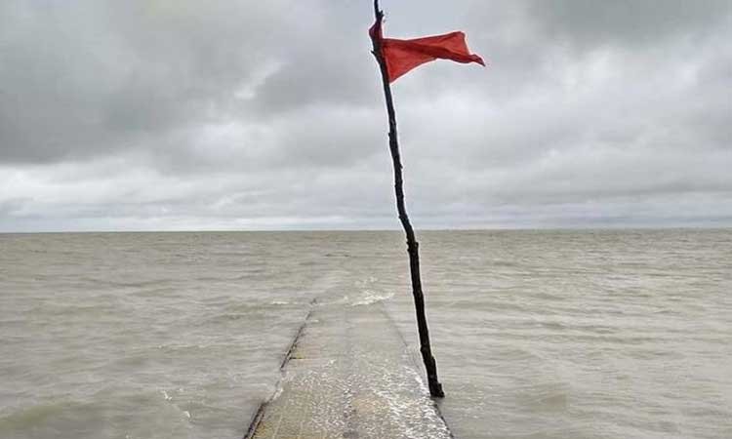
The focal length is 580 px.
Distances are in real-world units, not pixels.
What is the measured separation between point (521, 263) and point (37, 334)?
3219 cm

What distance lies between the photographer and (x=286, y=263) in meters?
39.6

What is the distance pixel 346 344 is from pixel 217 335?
10.1 feet

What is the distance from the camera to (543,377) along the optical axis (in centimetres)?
844

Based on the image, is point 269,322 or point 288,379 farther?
point 269,322

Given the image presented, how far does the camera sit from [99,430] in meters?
6.40

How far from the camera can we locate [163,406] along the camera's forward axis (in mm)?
7102

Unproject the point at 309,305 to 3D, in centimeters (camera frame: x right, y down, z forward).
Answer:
(-165, 255, 1695)

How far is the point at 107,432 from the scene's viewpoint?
6328mm

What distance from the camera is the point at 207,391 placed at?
771 cm

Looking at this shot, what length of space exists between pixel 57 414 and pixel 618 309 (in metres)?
13.9

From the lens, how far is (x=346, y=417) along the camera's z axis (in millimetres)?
6188

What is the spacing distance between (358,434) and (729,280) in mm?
25726

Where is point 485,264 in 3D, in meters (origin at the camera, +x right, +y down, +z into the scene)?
(7.82, 2.97, 37.62)

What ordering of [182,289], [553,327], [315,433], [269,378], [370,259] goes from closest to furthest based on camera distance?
1. [315,433]
2. [269,378]
3. [553,327]
4. [182,289]
5. [370,259]

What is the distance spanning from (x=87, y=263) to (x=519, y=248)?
52.2 metres

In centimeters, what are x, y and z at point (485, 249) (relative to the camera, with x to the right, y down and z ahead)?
(1456, 363, 7006)

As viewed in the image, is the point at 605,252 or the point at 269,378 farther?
the point at 605,252

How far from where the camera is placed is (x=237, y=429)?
6262 mm

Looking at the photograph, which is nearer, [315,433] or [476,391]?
[315,433]

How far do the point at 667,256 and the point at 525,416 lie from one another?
5015 centimetres

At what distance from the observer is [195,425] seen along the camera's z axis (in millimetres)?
6402

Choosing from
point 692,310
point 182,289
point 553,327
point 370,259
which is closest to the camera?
point 553,327
